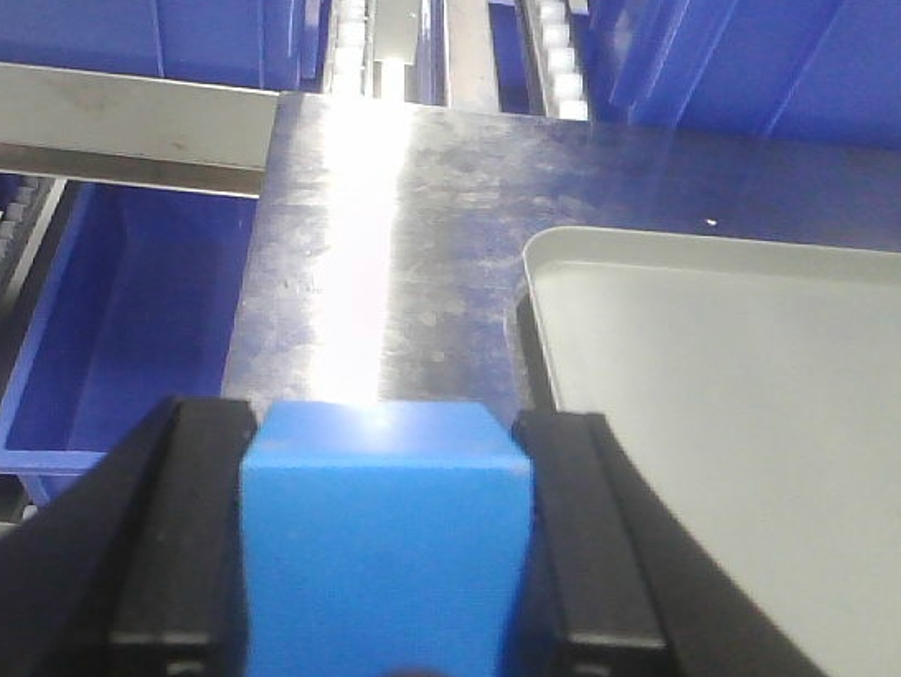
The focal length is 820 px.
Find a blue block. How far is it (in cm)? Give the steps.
Position in the image: (386, 562)
Edges: (242, 559), (524, 561)
Span in pixels = √((524 − 242)² + (561 − 559)²) = 282 px
Actual span ≈ 3.2 cm
Depth = focal length × actual span / span in pixels = 820 × 3.2 / 282 = 9.3 cm
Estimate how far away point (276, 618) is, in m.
0.092
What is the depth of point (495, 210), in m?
0.461
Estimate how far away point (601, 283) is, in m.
0.411
